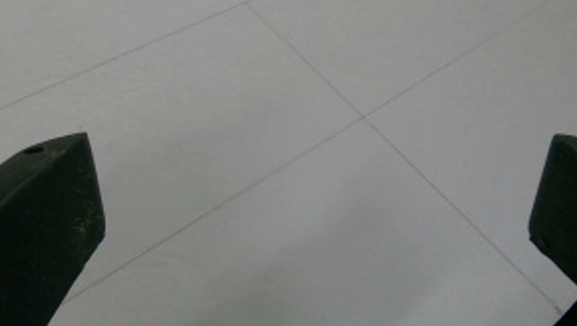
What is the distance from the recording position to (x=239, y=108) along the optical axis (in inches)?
7.57

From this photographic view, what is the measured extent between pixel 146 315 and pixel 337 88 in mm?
126

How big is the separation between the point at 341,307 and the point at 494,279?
0.059m

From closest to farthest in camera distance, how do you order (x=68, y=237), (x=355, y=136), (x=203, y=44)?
(x=68, y=237) → (x=355, y=136) → (x=203, y=44)

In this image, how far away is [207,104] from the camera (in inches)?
7.57

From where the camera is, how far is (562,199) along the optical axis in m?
0.081

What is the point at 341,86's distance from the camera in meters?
0.203

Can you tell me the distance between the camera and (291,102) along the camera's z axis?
0.196m

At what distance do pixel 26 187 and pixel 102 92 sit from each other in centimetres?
13.7

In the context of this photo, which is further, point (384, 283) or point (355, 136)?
point (355, 136)

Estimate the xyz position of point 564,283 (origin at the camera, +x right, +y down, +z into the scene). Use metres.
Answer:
(0.103, 0.045, 0.159)

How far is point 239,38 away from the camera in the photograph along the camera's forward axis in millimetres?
216

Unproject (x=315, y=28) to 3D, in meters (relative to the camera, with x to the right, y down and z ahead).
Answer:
(0.014, -0.068, 0.223)

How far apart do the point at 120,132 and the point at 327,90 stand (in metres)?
0.093

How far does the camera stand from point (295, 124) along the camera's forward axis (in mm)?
190

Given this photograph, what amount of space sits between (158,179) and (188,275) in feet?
0.136

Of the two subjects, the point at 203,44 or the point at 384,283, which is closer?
the point at 384,283

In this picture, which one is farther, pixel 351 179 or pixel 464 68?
pixel 464 68

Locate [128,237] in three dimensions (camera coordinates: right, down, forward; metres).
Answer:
(-0.059, 0.027, 0.157)

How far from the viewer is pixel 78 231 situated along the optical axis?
0.081m

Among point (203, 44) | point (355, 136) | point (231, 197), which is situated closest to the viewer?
point (231, 197)

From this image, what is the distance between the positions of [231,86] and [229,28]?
0.038 m

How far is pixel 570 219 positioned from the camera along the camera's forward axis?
0.260 ft
